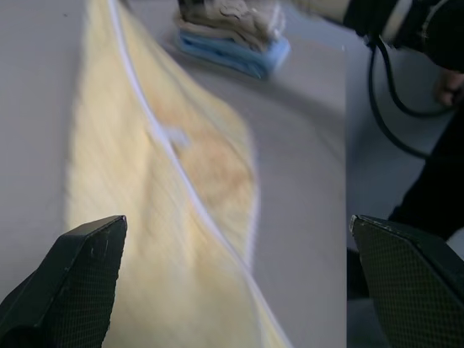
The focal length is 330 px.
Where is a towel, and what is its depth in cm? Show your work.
Pixel: (221, 51)
Edges: (183, 52), (283, 59)
Apparent size = √((283 - 183)² + (59 - 52)²) = 100 px
True size ≈ 15.2 cm
Distance from the camera = focal length × true size / apparent size = 330 × 15.2 / 100 = 50.2 cm
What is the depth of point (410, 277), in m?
0.073
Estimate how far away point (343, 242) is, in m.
0.285
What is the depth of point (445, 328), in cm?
6.2
